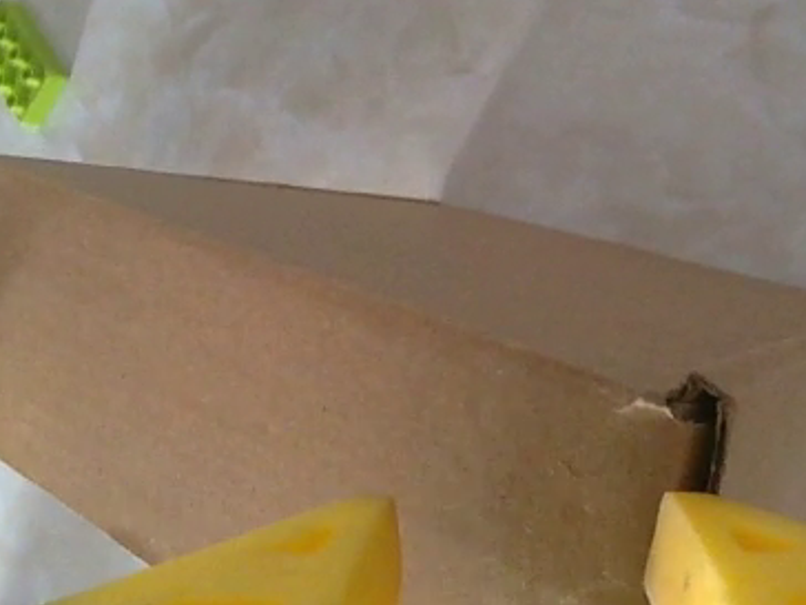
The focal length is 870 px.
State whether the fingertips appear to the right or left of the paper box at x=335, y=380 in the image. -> Right
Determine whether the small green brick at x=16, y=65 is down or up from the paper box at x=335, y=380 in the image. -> Up
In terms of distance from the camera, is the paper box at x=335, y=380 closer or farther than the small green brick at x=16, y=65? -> Closer
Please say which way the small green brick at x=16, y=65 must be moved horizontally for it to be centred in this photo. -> Right
